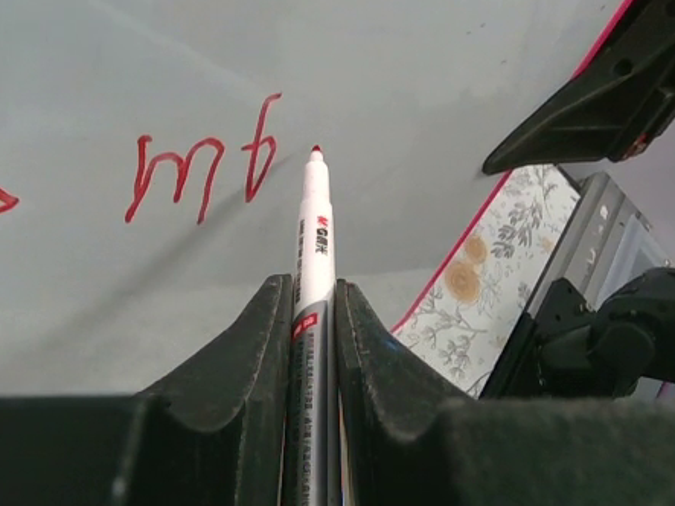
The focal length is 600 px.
Quick one: depth of the spot at pixel (x=99, y=9)?
A) 7.1 cm
B) 2.3 cm
C) 4.0 cm
D) 12.4 cm
D) 12.4 cm
Distance of the spot at pixel (x=445, y=395) from the lens?
A) 49.1 cm
B) 14.5 cm
C) 7.9 cm
D) 26.7 cm
C) 7.9 cm
depth from camera for the spot at pixel (x=115, y=142)
A) 2.0 cm
B) 7.8 cm
C) 3.9 cm
D) 15.4 cm
D) 15.4 cm
At what distance from the camera does the spot at pixel (x=659, y=192) appear?
A) 69.4 cm
B) 36.7 cm
A) 69.4 cm
please estimate depth for the spot at pixel (x=307, y=182)
A) 8.6 cm
B) 17.5 cm
C) 4.2 cm
B) 17.5 cm
Give me the range from the camera to the spot at pixel (x=340, y=363).
A) 6.9 cm
B) 9.9 cm
C) 14.1 cm
B) 9.9 cm
is the spot at pixel (x=556, y=208) closer than 100 cm to the camera
A) No
B) Yes
B) Yes
